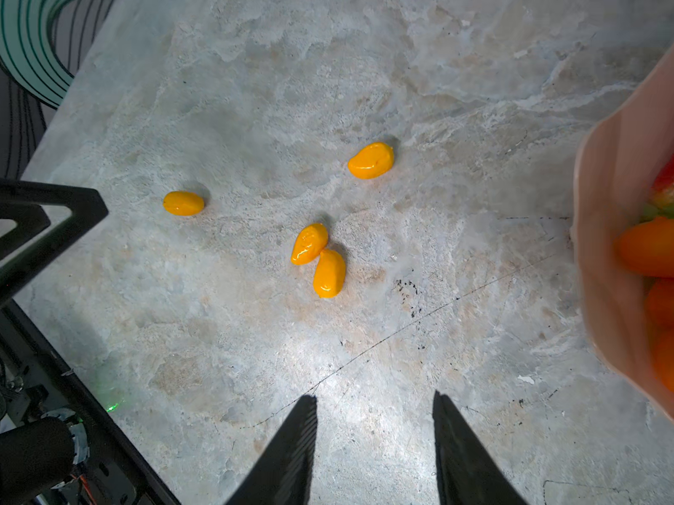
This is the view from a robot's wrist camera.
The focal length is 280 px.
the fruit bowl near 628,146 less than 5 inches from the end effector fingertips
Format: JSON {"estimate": false}
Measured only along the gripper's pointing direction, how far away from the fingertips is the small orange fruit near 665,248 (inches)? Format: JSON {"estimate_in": 3}
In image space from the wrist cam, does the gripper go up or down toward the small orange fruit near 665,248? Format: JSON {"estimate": "up"}
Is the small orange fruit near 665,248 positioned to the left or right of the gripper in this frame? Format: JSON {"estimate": "right"}
